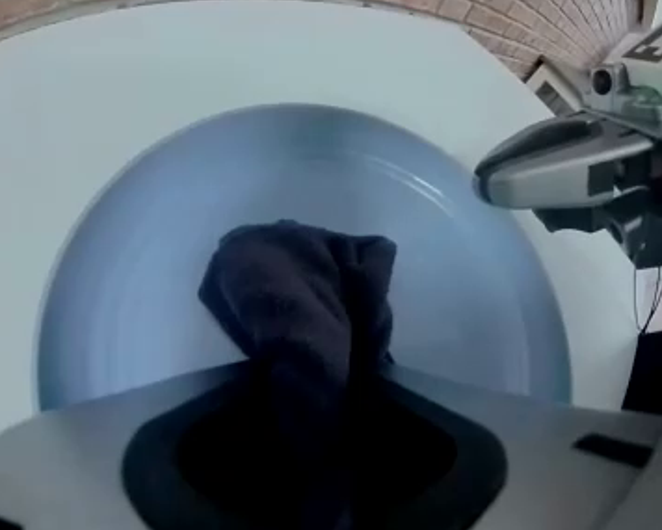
| 3D distance between the surface at (428, 23) and the plate at (476, 259) | 52.2 cm |
| the plate at (476, 259) distance from lens | 18.0 cm |
| depth reading for the surface at (136, 309) | 10.2 cm |
